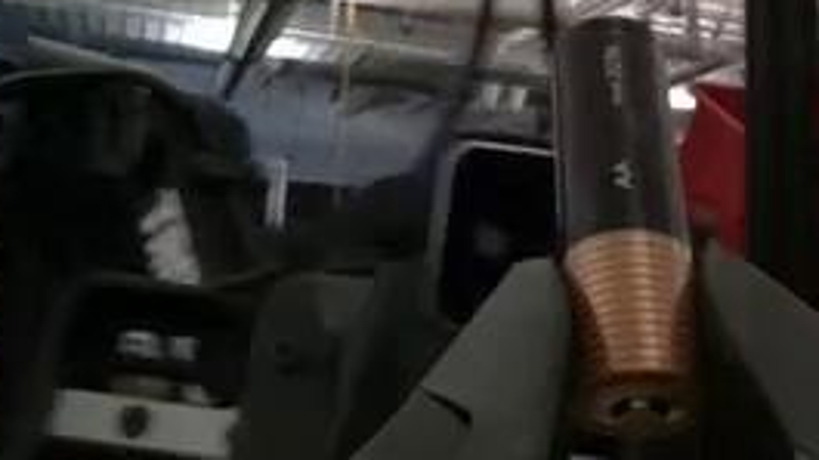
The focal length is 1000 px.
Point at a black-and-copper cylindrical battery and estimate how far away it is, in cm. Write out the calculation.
Location: (625, 223)
Edges: (564, 230), (685, 223)
Span in pixels = sqrt((685 - 564)^2 + (230 - 223)^2) = 121 px
Actual span ≈ 1.2 cm
Distance = focal length * actual span / span in pixels = 1000 * 1.2 / 121 = 9.9 cm
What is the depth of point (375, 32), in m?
4.780
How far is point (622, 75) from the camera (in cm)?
11.5
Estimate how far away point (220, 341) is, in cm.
20.5
